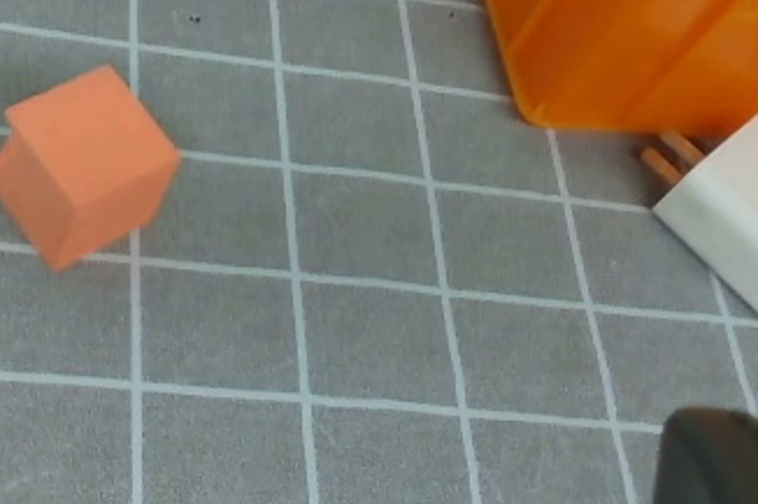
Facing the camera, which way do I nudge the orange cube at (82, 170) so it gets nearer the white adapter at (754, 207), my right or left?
left
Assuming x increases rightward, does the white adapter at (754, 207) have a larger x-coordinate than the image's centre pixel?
yes
